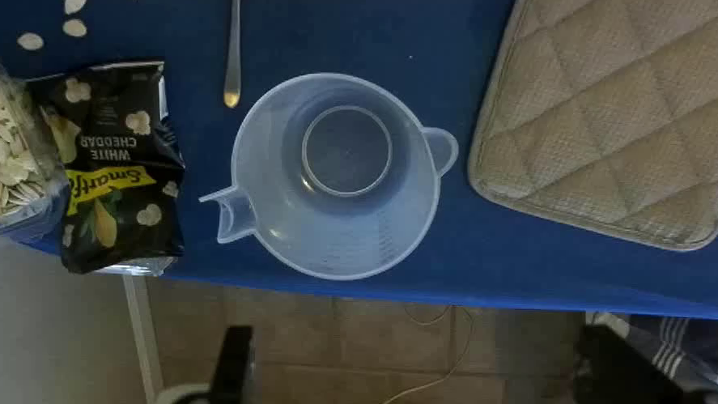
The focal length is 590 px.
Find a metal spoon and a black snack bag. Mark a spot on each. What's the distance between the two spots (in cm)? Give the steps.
Metal spoon: at (231, 94), depth ≈ 48.3 cm
Black snack bag: at (101, 102), depth ≈ 47.3 cm
Difference in the image plane ≈ 10.2 cm
Depth difference = 48.3 - 47.3 = 1.0 cm
Straight-line distance = sqrt(difference in the image plane^2 + depth difference^2) = sqrt(10.2^2 + 1.0^2) = 10.2 cm
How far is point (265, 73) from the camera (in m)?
0.48
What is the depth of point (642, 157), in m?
0.45
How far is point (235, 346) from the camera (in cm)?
14.3
